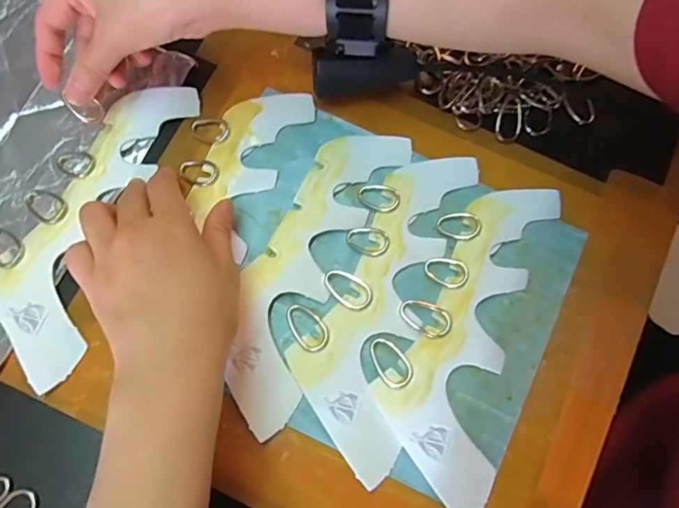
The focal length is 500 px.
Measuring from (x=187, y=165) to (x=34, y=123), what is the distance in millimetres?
119

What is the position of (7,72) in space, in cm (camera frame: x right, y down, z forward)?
(-24.7, -13.5, 37.4)

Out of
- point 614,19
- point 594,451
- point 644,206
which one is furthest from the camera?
point 644,206

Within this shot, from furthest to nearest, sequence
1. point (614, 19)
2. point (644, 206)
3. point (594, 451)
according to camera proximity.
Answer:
point (644, 206), point (594, 451), point (614, 19)

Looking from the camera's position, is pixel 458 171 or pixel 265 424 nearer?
pixel 265 424

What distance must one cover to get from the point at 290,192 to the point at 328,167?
0.03 meters

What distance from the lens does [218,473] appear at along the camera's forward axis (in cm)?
30.5

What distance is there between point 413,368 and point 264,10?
235 millimetres

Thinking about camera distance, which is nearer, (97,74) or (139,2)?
(139,2)

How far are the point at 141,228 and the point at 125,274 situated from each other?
0.03 meters

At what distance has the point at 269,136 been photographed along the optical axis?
14.33 inches

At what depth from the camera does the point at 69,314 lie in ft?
1.08

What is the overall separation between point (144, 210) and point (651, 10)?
0.945 feet

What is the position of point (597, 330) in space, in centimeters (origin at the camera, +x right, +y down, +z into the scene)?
(17.0, 5.0, 33.1)

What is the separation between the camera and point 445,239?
0.35 m

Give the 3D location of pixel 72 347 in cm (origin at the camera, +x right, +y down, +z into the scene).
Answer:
(-17.1, 6.0, 32.2)

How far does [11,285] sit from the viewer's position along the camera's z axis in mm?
327

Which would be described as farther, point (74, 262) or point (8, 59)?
point (8, 59)

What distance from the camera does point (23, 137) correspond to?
0.36 m

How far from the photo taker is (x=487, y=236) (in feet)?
1.11

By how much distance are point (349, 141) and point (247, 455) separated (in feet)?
0.73

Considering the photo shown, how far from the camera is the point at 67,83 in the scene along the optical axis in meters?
0.33

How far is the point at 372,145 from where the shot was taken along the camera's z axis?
1.191 ft
